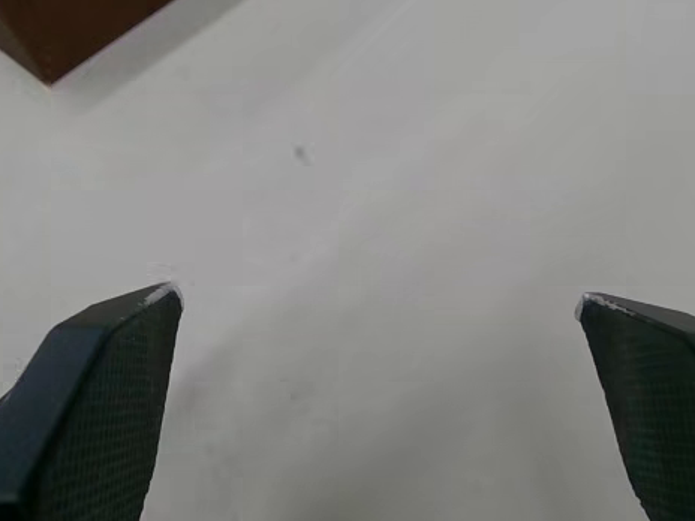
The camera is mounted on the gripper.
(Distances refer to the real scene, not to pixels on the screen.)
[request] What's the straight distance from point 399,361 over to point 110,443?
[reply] ~3.1 inches.
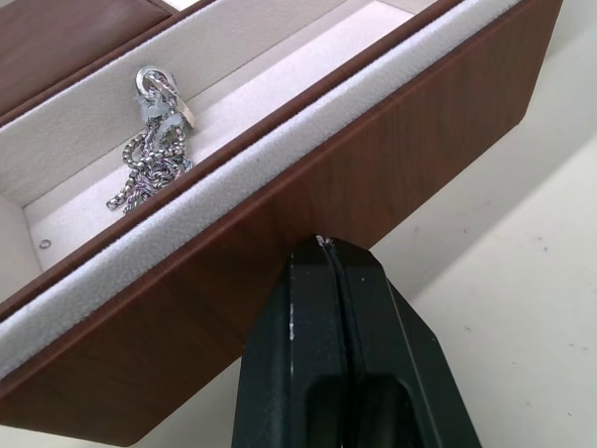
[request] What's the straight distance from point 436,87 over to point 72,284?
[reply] ~3.5 inches.
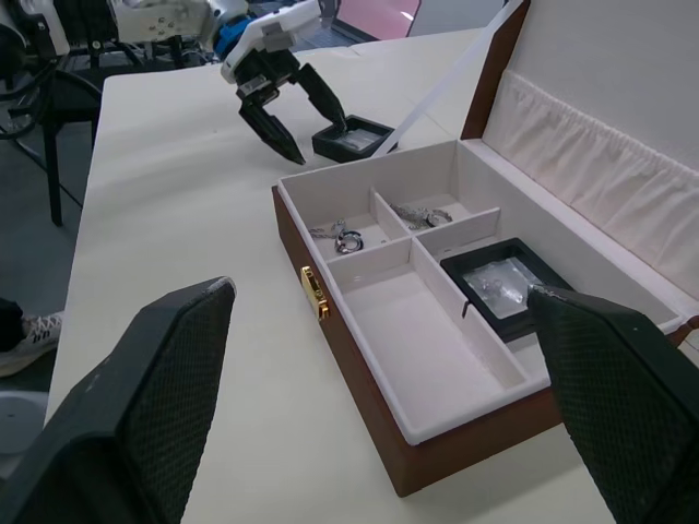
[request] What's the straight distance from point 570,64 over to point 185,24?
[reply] ~13.3 inches.
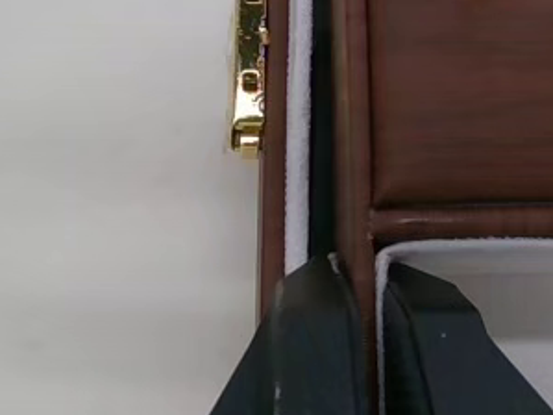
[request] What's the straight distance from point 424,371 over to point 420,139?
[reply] ~1.2 inches.
